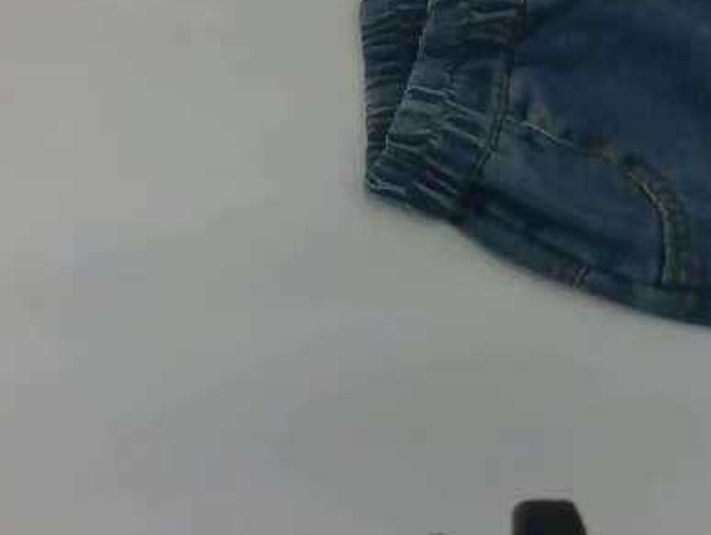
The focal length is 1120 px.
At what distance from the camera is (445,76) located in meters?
0.488

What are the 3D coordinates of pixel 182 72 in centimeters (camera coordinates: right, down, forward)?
(-8.0, -9.1, 54.2)

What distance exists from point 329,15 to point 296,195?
104 millimetres

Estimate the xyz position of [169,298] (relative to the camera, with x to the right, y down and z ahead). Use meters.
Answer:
(-0.077, 0.013, 0.477)

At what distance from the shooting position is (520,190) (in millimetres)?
471

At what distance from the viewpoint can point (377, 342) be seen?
1.499 feet

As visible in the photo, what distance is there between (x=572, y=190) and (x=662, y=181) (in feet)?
0.124

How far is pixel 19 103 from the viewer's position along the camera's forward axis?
0.537 metres

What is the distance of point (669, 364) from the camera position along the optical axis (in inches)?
17.22

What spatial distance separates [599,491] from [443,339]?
89 millimetres

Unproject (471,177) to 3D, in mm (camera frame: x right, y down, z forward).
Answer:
(49, -38, 475)

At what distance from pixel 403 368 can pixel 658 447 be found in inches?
4.11

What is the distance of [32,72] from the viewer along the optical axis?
1.791 feet

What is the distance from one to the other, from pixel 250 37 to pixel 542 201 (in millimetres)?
172

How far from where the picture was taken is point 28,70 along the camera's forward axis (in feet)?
1.794

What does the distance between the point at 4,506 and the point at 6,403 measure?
44 mm

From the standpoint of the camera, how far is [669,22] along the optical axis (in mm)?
488

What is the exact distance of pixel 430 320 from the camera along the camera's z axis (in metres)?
0.460
